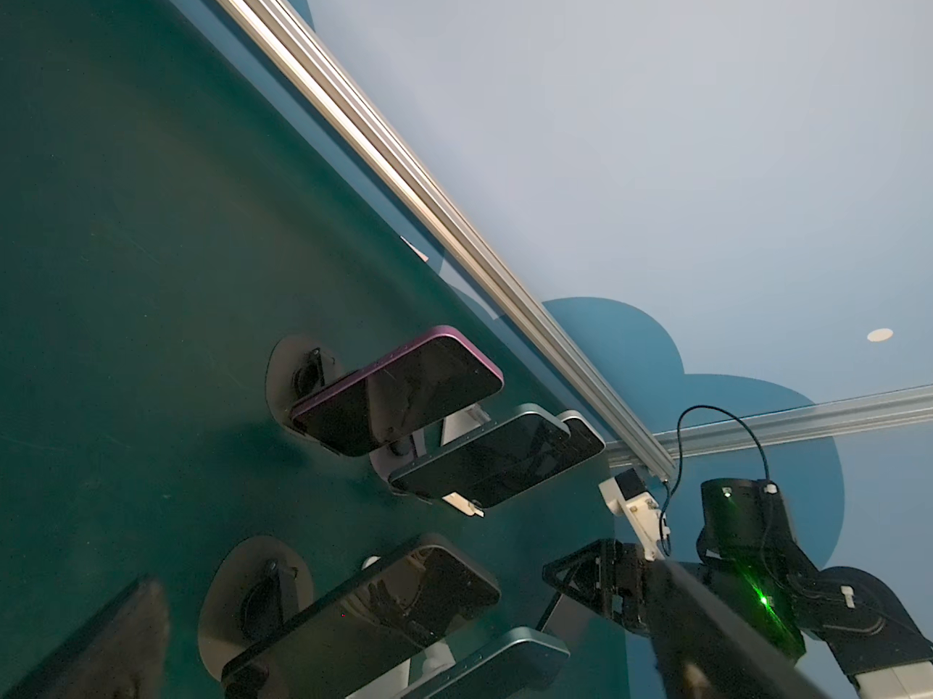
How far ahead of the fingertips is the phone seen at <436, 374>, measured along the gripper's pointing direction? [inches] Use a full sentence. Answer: The fingertips would draw even with the phone seen at <436, 374> after a forward move of 7.9 in.
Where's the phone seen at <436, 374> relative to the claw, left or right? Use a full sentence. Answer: The lateral correction needed for the phone seen at <436, 374> is to the right.
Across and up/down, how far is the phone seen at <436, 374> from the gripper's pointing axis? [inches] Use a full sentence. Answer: Aligning the claw with the phone seen at <436, 374> in the gripper frame takes 0.9 in right and 3.4 in down.
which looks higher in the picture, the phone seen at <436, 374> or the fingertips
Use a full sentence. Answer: In the picture, the phone seen at <436, 374> appears higher than the fingertips.
